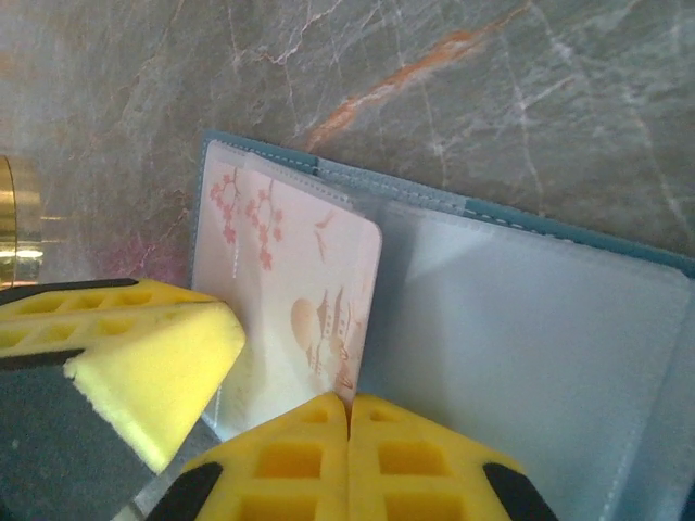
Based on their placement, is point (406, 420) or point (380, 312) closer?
point (406, 420)

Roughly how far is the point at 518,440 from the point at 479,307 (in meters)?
0.026

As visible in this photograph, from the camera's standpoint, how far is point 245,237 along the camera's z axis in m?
0.116

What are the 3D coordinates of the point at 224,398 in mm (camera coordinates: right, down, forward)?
(-42, 46, 138)

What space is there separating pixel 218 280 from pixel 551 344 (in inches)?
3.74

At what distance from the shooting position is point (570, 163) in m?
0.074

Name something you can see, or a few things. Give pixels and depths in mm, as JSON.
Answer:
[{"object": "holder", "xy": [521, 337], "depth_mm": 80}]

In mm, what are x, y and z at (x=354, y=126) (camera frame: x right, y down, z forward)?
(1, -33, 107)

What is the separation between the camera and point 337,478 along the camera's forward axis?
60 mm

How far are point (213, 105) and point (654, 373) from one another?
0.150 meters

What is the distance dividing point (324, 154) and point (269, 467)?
0.077 metres

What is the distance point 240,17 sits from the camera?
0.461 ft

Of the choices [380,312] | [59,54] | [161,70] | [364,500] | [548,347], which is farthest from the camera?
[59,54]

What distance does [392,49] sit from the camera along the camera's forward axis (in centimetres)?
9.9

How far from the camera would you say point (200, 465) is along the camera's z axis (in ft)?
0.207

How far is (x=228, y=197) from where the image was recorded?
0.401 feet

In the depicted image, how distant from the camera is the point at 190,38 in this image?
164 mm

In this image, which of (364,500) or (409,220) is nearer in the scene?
(364,500)
